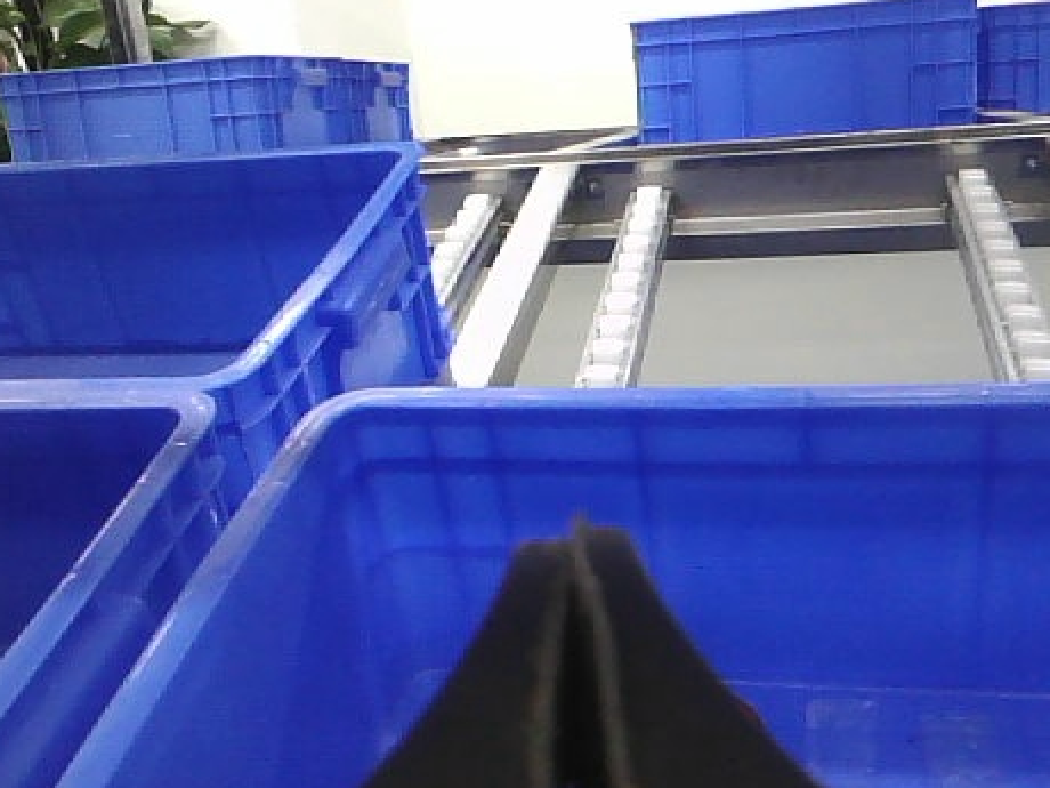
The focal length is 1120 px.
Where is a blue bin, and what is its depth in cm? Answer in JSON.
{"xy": [17, 533], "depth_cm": 56.7}
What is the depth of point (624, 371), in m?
0.773
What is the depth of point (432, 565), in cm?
52.1
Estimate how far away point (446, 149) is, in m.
1.313
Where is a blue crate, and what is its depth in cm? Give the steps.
Location: (854, 65)
Opposite edges: (638, 81), (973, 58)
Span in the image = √((973 − 638)² + (81 − 58)²) = 336 px
True span ≈ 39.6 cm
Distance from the camera = focal length × true span / span in the image = 1120 × 39.6 / 336 = 132.0 cm
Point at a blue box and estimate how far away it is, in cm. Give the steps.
Location: (215, 103)
Opposite edges: (5, 117), (406, 94)
Span in the image = √((406 − 5)² + (117 − 94)²) = 402 px
True span ≈ 60.3 cm
Distance from the camera = focal length × true span / span in the image = 1120 × 60.3 / 402 = 168.0 cm
